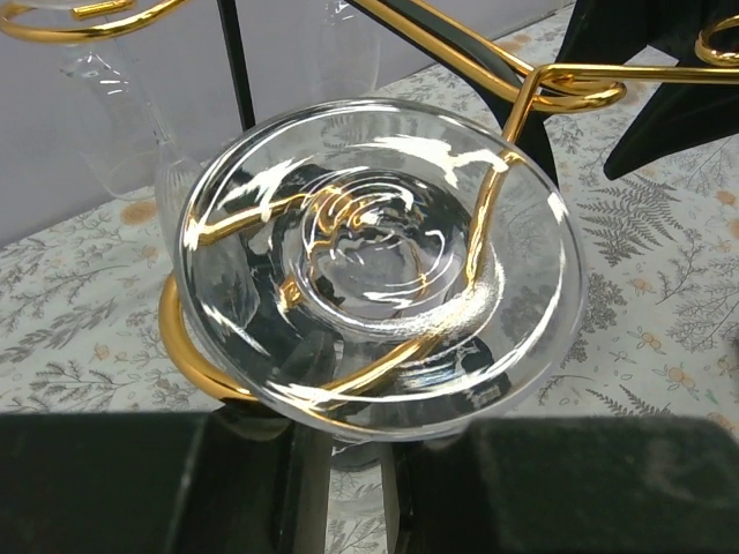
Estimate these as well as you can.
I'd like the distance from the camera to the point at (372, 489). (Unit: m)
0.318 m
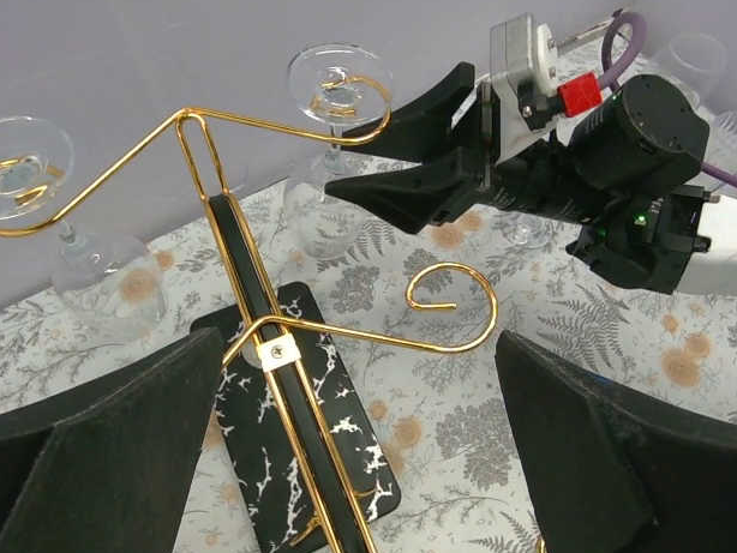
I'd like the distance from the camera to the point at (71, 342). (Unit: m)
0.512 m
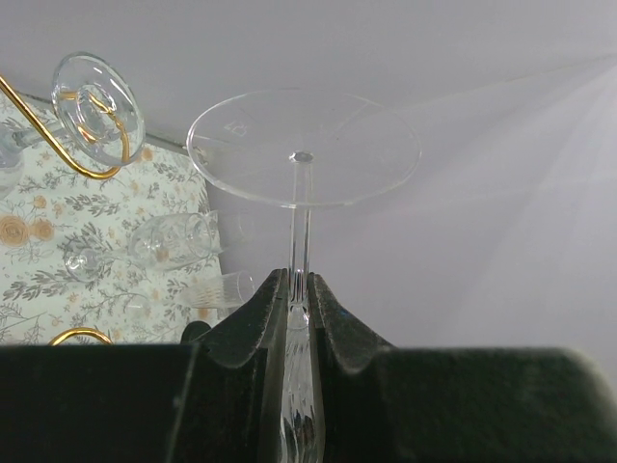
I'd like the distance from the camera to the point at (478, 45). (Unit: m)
0.669 m
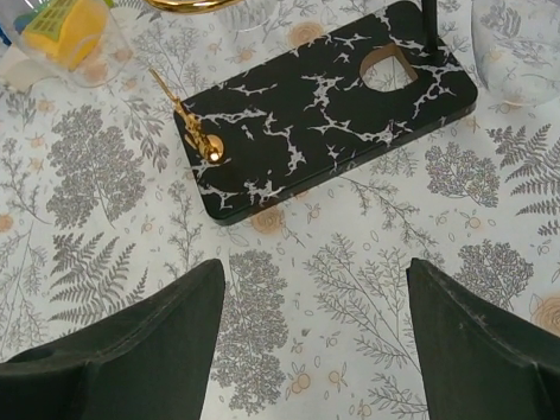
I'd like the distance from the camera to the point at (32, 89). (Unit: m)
0.558 m
